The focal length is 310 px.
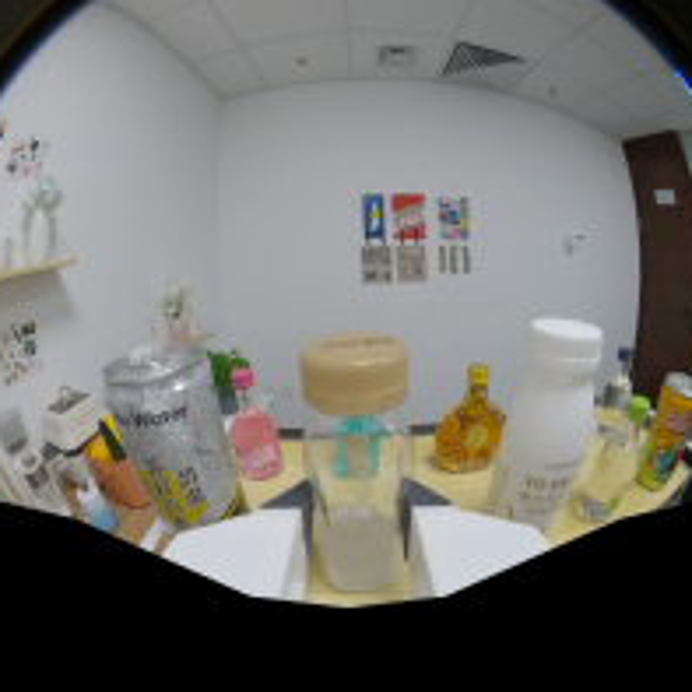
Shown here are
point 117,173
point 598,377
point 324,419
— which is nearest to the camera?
point 324,419

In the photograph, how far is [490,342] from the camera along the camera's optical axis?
197.8 centimetres

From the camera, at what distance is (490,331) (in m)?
1.956

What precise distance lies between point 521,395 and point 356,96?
221.0 centimetres

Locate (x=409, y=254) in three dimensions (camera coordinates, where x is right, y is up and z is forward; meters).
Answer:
(0.397, 0.571, 1.838)

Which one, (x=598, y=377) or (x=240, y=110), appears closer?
(x=240, y=110)

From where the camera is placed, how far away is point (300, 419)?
219.3 centimetres

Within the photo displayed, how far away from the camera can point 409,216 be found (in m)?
1.771

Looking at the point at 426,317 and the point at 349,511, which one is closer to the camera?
the point at 349,511

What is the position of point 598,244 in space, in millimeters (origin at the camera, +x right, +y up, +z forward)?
(2041, 792, 1716)

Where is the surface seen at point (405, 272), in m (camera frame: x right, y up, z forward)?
(0.376, 0.462, 1.869)

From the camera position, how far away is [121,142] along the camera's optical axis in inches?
29.35

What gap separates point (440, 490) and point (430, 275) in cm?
180.2

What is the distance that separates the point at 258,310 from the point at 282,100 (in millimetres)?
1519

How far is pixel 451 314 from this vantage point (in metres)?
1.934

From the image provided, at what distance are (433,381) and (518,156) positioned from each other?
5.764 feet

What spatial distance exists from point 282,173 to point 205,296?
3.032 ft

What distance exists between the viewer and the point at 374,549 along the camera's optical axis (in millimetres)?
105

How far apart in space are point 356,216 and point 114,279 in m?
1.419

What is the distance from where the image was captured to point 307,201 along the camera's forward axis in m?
1.774

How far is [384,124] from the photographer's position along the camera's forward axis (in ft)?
5.272

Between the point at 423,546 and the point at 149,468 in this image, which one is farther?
the point at 149,468

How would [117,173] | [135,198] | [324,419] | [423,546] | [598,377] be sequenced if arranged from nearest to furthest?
[423,546], [324,419], [117,173], [135,198], [598,377]
